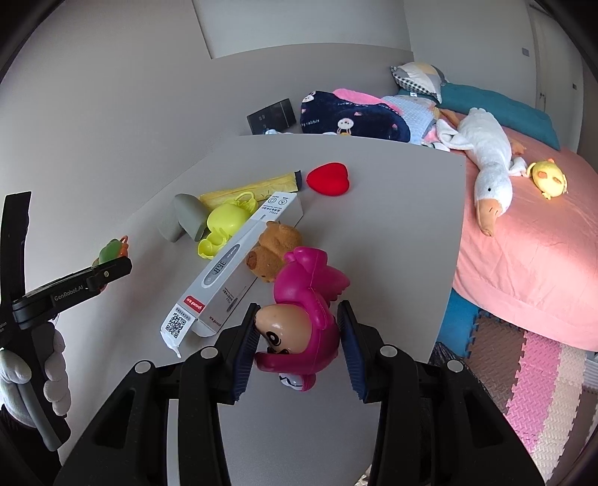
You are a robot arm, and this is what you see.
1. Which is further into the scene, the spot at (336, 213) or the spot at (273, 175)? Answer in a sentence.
For the spot at (336, 213) versus the spot at (273, 175), the deeper object is the spot at (273, 175).
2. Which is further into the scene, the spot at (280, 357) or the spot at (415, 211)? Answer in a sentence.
For the spot at (280, 357) versus the spot at (415, 211), the deeper object is the spot at (415, 211).
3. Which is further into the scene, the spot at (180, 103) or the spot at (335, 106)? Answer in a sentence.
For the spot at (180, 103) versus the spot at (335, 106), the deeper object is the spot at (335, 106).
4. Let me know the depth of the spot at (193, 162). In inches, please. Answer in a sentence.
The distance from the camera to the spot at (193, 162) is 17.4 inches.
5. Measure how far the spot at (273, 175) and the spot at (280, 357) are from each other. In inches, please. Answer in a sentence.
A string stretched from the spot at (273, 175) to the spot at (280, 357) would measure 10.5 inches.
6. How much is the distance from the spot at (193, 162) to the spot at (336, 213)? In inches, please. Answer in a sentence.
The vector from the spot at (193, 162) to the spot at (336, 213) has a length of 15.1 inches.
